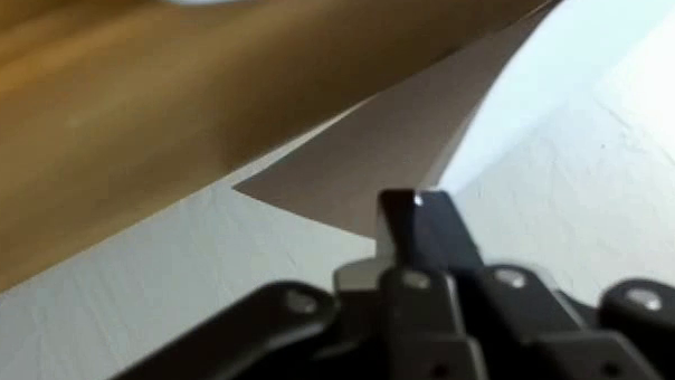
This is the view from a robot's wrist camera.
Which sits in front relative to the camera, the spot at pixel <535, 188> or the spot at pixel <38, 114>?
=> The spot at pixel <38, 114> is closer to the camera.
Between the spot at pixel <535, 188> and the spot at pixel <560, 190>, what's the distance?
=> ~1.3 cm
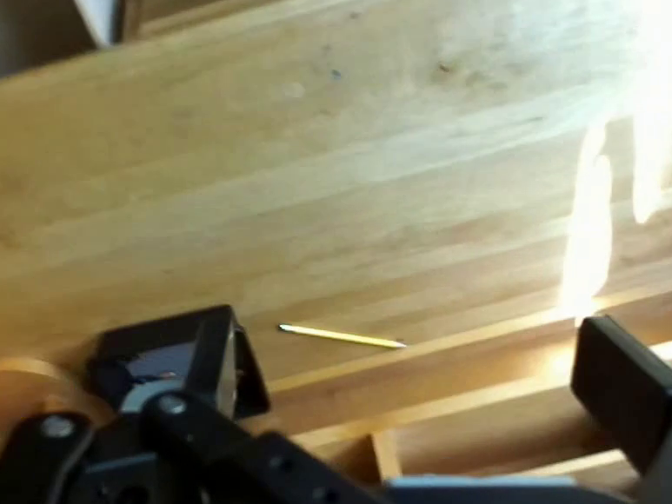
Which sits in front relative to the camera, the spot at pixel <555, 301> or the spot at pixel <592, 94>?
=> The spot at pixel <592, 94> is closer to the camera.
Between the spot at pixel <310, 411> and the spot at pixel <145, 85>, what's the distance?
=> ~45.1 cm
